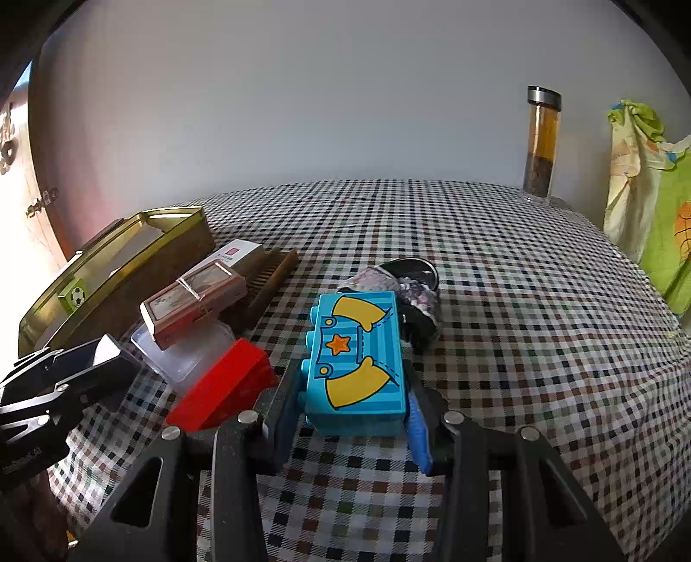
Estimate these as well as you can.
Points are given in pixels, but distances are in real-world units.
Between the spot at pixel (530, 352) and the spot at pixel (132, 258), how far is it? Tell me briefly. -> approx 331 millimeters
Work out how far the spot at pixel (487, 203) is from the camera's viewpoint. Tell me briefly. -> Approximately 345 millimeters.
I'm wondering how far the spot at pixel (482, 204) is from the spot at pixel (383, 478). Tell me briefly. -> 374 millimeters
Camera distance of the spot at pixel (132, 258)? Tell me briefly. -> Estimated at 183 millimeters.
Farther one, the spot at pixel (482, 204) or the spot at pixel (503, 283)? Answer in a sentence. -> The spot at pixel (482, 204), it's more distant.
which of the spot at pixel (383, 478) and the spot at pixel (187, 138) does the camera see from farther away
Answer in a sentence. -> I'd go with the spot at pixel (187, 138).
